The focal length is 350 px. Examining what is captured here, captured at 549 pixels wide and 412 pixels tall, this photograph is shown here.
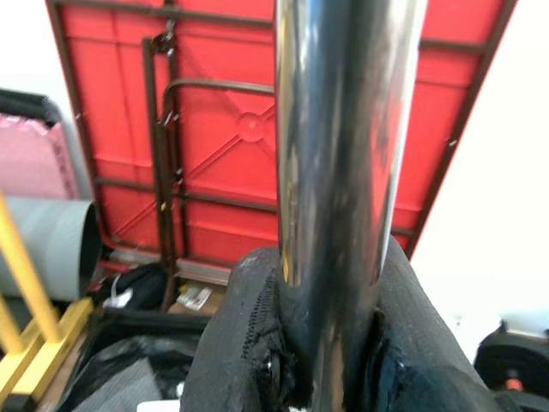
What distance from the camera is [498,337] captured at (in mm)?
888

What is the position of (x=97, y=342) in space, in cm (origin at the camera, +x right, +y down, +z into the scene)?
(-35.8, 28.0, 69.4)

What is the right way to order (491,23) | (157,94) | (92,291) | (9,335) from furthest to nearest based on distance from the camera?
1. (92,291)
2. (9,335)
3. (157,94)
4. (491,23)

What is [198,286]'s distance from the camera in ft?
3.841

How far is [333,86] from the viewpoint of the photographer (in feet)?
0.170

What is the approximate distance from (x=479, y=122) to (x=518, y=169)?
0.511 ft

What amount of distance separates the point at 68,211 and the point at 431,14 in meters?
0.900

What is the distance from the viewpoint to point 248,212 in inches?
34.62

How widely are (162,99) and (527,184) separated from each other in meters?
0.838

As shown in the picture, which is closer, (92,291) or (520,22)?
(520,22)

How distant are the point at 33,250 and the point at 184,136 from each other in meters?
0.446

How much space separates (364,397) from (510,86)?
2.704ft

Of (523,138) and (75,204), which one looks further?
(75,204)

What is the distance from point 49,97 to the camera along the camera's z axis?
0.877 meters

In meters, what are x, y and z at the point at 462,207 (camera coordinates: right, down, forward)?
(0.460, 0.013, 0.855)

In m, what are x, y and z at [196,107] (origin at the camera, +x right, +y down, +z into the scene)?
(-0.173, -0.204, 0.754)

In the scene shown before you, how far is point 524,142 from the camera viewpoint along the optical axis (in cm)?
75.4

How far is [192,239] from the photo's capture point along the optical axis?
3.146 feet

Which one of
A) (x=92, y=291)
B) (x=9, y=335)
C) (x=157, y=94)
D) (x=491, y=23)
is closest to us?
(x=491, y=23)

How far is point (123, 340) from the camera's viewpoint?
701 mm

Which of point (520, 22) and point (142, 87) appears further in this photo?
point (142, 87)

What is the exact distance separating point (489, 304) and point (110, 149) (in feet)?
3.666

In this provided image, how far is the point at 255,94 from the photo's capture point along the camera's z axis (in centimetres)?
71.2
